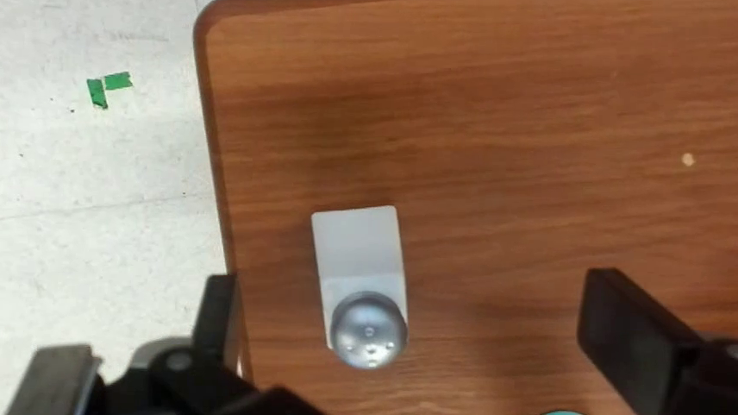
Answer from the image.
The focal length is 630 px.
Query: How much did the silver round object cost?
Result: Can't tell from the photo.
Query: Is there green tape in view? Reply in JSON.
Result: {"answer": "yes"}
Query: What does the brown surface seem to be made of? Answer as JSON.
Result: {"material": "wood or wood-look laminate"}
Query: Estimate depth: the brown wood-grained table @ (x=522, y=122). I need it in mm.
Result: 264
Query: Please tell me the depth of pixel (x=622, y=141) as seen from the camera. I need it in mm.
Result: 268
